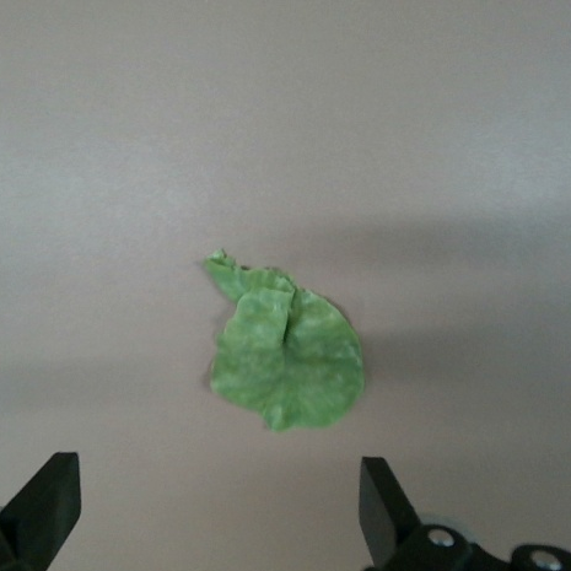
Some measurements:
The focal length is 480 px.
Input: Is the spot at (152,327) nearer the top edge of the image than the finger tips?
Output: yes
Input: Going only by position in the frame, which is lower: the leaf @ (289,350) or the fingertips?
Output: the fingertips
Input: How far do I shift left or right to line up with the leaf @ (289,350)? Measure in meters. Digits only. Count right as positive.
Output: +0.038
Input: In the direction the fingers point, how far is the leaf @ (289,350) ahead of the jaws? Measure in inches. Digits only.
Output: 7.0
